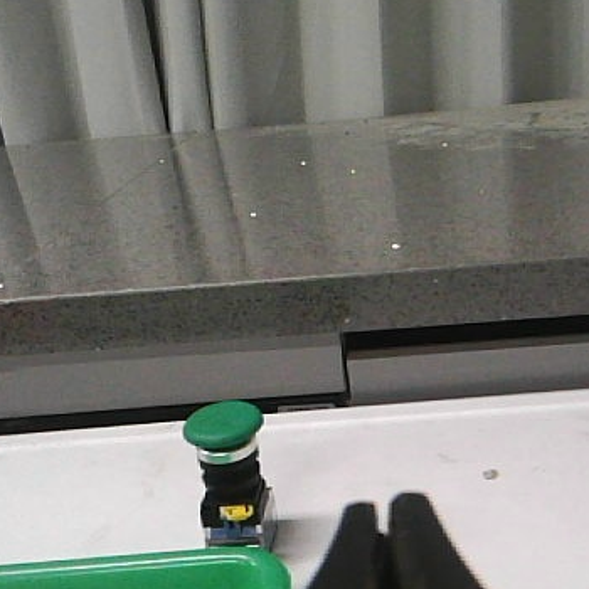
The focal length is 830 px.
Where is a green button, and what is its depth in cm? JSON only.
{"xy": [221, 428], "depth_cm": 39.3}
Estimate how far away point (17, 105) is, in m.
1.104
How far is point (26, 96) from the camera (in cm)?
110.6
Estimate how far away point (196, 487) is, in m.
0.489
